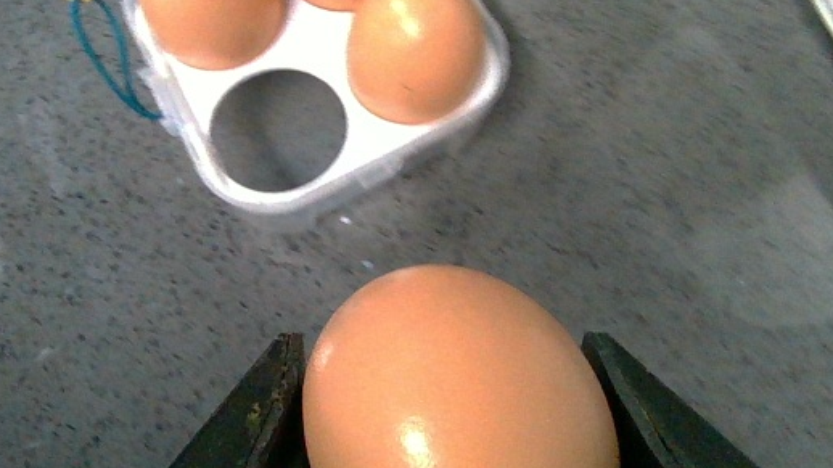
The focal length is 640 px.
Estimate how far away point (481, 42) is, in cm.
18.1
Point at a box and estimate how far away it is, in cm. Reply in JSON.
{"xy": [393, 150], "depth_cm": 18.8}
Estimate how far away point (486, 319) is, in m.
0.083
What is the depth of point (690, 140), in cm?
22.5
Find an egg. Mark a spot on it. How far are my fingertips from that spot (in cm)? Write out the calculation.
Where the fingertips would meet: at (427, 356), depth: about 10.0 cm
Egg: at (462, 436), depth: about 7.2 cm
Ahead = object depth - fingertip depth = 7.2 - 10.0 = -2.8 cm
Right of the fingertips: about 0.2 cm
Down from the fingertips: about 0.3 cm
Distance = sqrt(ahead^2 + right^2 + down^2) = sqrt((-2.8)^2 + 0.2^2 + 0.3^2) = 2.8 cm
